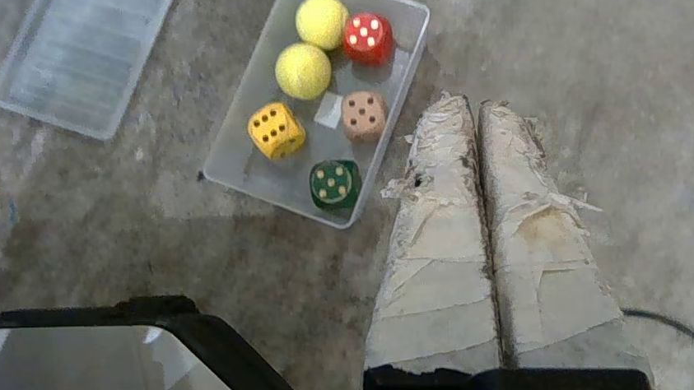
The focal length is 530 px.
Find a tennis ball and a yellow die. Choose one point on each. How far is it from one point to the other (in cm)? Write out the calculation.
Tennis ball: at (304, 65), depth ≈ 62.2 cm
Yellow die: at (274, 128), depth ≈ 61.4 cm
Difference across the image ≈ 8.1 cm
Depth difference = 62.2 - 61.4 = 0.8 cm
Distance = √(difference across the image² + depth difference²) = √(8.1² + 0.8²) = 8.1 cm
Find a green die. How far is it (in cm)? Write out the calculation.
Pixel: (333, 174)
Edges: (309, 184), (360, 184)
Size in pixels = 360 - 309 = 51 px
True size ≈ 5.7 cm
Depth = focal length · true size / size in pixels = 530 · 5.7 / 51 = 59.2 cm
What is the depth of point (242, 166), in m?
0.664
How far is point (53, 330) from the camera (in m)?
0.384
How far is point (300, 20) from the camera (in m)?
0.639
